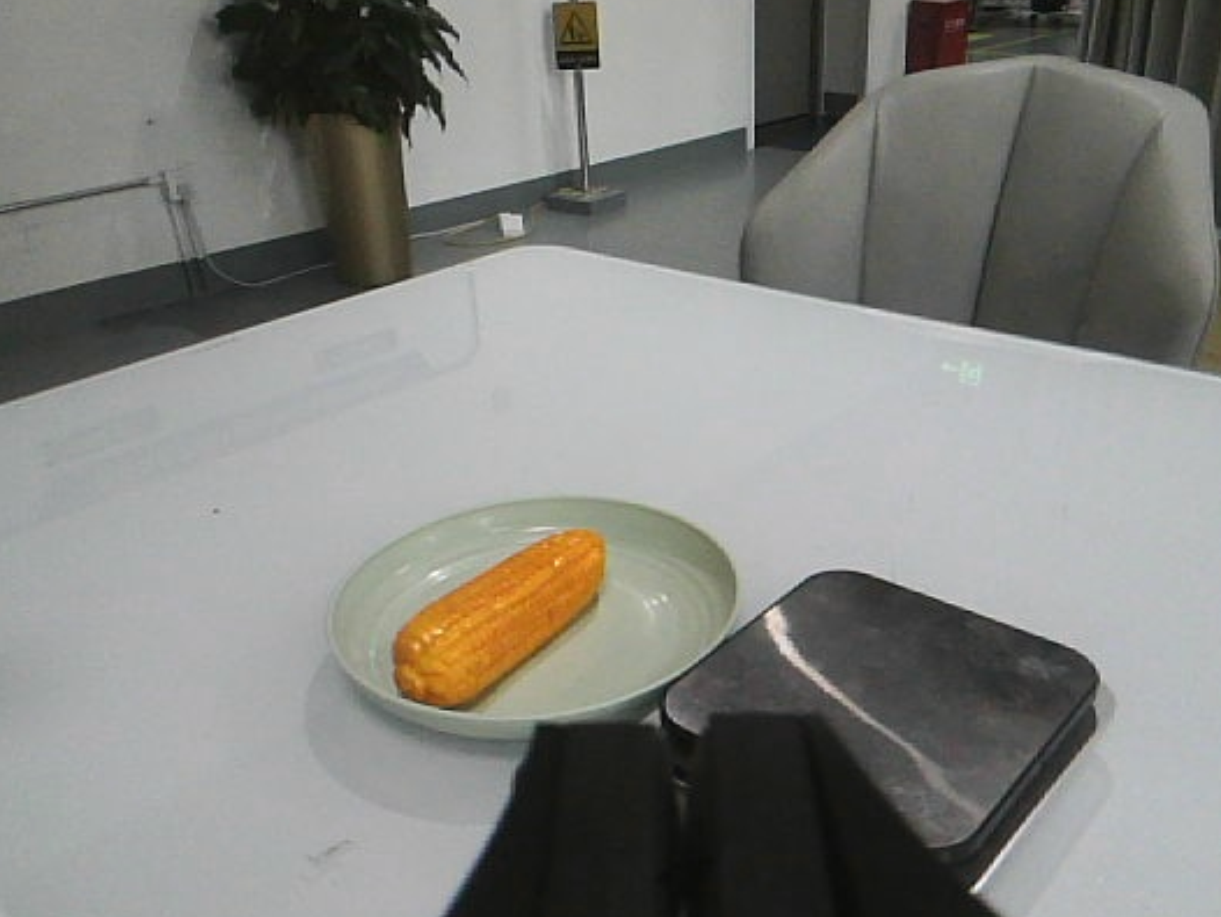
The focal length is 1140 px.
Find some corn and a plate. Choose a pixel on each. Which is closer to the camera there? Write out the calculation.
Corn: at (467, 637), depth ≈ 49.7 cm
Plate: at (665, 611), depth ≈ 57.1 cm
Comparison: 49.7 < 57.1
Closer to the camera: corn
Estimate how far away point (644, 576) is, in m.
0.599
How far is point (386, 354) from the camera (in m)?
0.950
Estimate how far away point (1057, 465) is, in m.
0.721
